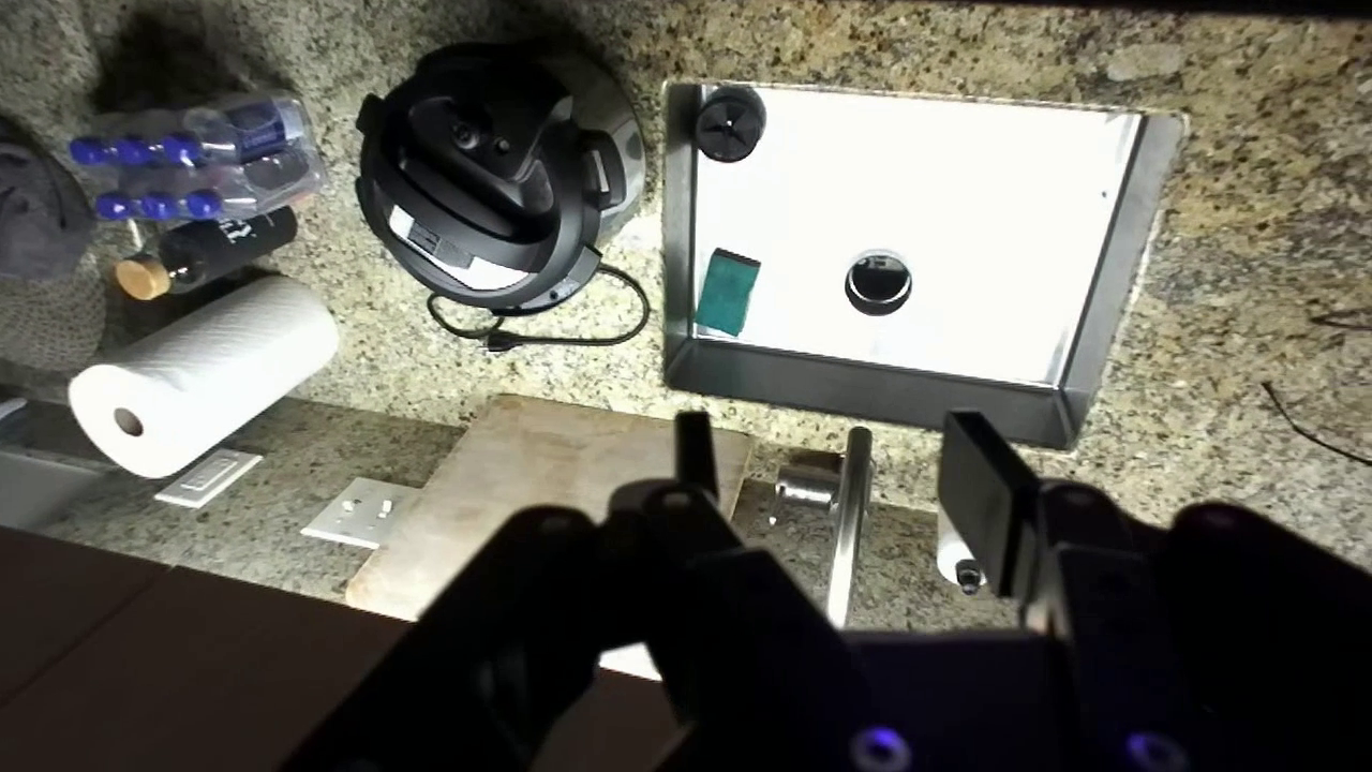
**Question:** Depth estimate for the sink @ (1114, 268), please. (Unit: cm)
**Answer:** 93.2 centimetres

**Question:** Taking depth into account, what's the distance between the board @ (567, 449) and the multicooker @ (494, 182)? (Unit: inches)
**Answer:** 17.2 inches

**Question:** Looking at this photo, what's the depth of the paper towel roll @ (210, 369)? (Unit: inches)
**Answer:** 37.6 inches

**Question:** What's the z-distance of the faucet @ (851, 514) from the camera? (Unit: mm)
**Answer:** 723 millimetres

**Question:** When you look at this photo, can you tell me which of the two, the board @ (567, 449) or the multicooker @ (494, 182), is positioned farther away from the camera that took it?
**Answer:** the board

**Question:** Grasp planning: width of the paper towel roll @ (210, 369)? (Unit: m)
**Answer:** 0.152 metres

